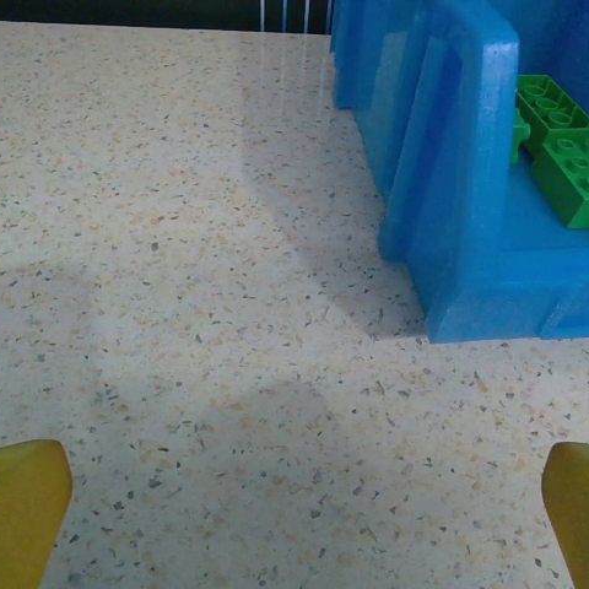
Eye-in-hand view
Operator question: how far should I jog the arm left/right and up/down to center on the blue tray at (426, 66)? Tell me briefly.
=> 38mm right and 68mm up should do it.
Is the blue tray at (426, 66) beyond where the jaws end up after a 70mm advance along their pointing direction?
=> Yes.
